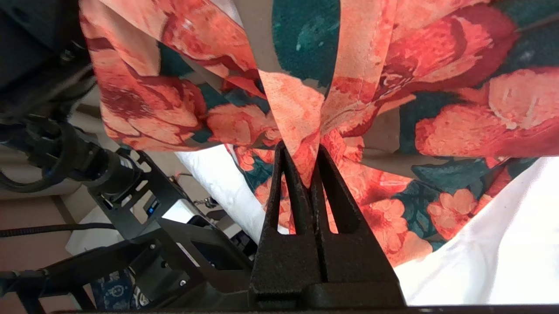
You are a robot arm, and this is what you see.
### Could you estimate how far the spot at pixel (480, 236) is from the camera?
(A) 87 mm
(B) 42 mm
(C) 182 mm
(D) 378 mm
(D)

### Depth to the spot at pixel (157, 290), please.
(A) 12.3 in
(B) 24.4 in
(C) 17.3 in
(A)

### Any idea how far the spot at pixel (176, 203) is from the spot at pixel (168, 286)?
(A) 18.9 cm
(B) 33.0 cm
(B)

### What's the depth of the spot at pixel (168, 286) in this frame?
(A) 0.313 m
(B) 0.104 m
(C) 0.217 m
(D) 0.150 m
(A)

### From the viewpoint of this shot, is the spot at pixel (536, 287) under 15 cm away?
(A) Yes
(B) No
(B)

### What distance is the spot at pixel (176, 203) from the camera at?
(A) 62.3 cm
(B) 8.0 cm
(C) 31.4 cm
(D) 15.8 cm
(A)

